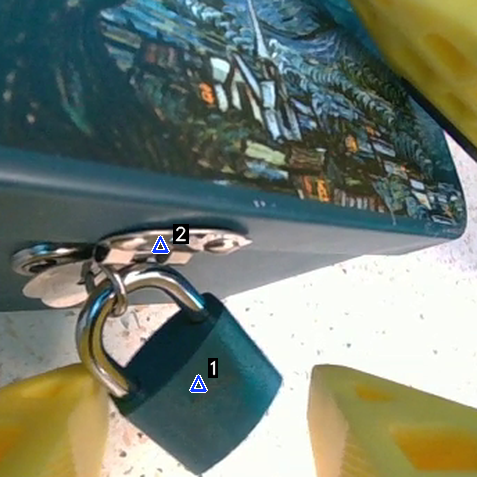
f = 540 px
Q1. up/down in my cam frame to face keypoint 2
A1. up

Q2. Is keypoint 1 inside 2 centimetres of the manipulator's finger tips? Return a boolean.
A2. true

